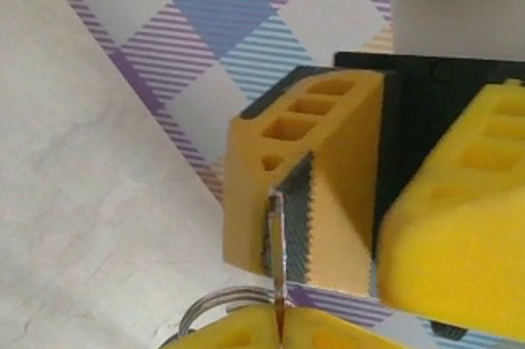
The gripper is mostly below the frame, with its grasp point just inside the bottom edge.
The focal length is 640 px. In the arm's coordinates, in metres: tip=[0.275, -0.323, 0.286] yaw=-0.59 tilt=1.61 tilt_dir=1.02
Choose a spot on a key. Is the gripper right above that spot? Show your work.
Key: at (277, 257)
Spot straight below the gripper: below the image
Gap right in the image ~ -0.004 m
Gap up in the image ~ 0.015 m
Image right, in the arm's axes = (cos(yaw), sin(yaw)) = (cos(-0.59), sin(-0.59)) = (0.831, -0.556)
Image up, in the arm's axes = (-sin(yaw), cos(yaw)) = (0.556, 0.831)
Move = gap right * image right + gap up * image up = -0.004 * (0.831, -0.556) + 0.015 * (0.556, 0.831) = (0.005, 0.015) m
Goal = tip + move = (0.275, -0.323) + (0.005, 0.015) = (0.280, -0.308) m
Length of the move = sqrt(0.005**2 + 0.015**2) = 0.016 m
Lined up (within 0.02 m)? 0.016 < 0.02, so yes
